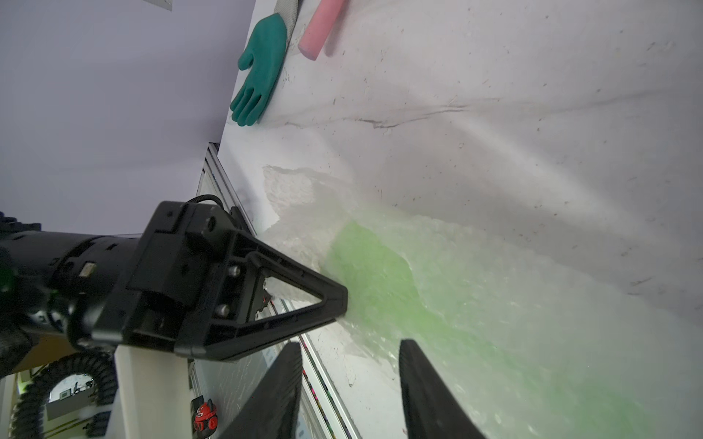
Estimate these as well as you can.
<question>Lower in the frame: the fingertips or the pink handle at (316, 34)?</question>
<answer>The fingertips.</answer>
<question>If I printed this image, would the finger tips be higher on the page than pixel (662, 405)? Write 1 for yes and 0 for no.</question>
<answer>1.</answer>
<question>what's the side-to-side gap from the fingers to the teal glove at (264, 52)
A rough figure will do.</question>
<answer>Left 5 in.</answer>
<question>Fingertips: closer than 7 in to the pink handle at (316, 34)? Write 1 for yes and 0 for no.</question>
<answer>0</answer>
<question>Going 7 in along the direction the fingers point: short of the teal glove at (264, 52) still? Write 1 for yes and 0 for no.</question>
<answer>1</answer>
